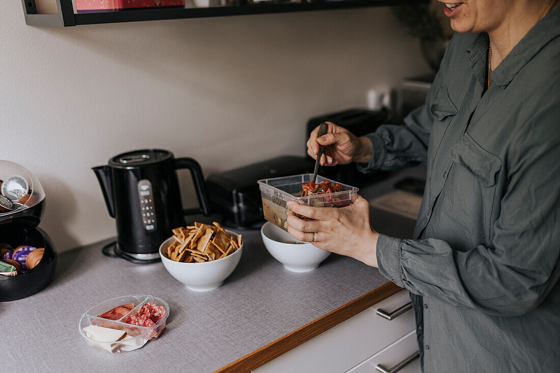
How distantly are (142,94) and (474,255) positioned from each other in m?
0.97

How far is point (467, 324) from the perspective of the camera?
0.96 m

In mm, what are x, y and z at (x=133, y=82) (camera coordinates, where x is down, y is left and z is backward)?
(-291, 412, -1312)

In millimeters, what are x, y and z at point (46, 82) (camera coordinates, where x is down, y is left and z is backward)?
(-263, 589, -1178)

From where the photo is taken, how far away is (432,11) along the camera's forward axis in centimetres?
201

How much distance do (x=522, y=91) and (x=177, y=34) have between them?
936 millimetres

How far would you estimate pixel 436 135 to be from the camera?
3.56 ft

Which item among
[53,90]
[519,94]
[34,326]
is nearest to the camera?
[519,94]

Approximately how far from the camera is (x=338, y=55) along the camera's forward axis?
5.86 feet

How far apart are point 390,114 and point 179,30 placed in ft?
3.39

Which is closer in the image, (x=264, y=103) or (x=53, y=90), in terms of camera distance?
(x=53, y=90)

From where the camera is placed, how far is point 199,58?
141cm

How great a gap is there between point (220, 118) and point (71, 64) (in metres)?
0.47

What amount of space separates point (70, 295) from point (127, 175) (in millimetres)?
309

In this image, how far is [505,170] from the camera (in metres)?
0.82

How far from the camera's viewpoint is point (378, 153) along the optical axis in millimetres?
1303

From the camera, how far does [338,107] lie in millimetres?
1857

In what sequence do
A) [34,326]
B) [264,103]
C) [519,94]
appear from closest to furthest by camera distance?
[519,94] < [34,326] < [264,103]

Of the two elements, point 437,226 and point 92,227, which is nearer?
point 437,226

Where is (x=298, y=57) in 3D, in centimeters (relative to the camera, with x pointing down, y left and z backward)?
(-46, -6, -166)

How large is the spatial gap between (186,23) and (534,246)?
1.07 meters

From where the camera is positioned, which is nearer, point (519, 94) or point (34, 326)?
point (519, 94)

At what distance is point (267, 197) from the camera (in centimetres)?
109
